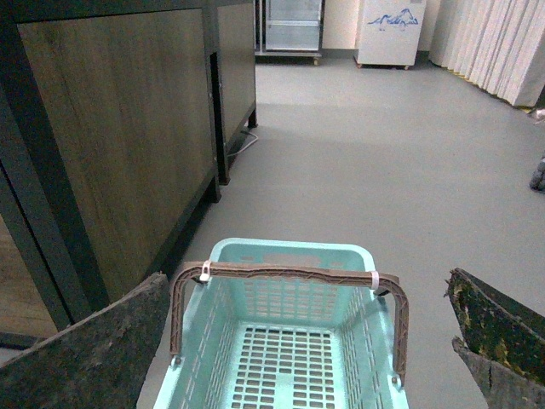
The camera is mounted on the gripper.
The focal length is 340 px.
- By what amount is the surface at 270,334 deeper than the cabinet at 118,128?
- approx. 14.1 centimeters
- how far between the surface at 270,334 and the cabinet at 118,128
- approx. 47.0 centimeters
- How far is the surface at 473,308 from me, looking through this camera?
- approx. 8.7 centimeters
